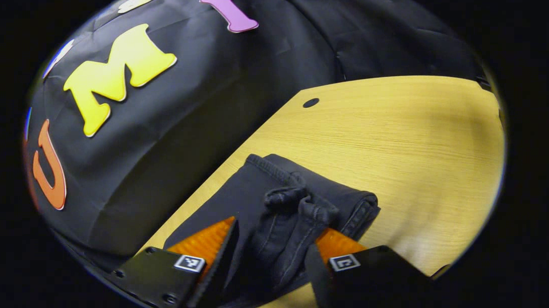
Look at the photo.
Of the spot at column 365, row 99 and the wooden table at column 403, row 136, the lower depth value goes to the wooden table at column 403, row 136.
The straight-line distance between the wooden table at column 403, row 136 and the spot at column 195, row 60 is 526 mm.
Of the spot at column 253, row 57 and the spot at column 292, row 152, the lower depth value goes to the spot at column 292, row 152.
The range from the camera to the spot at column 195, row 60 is 347 mm.
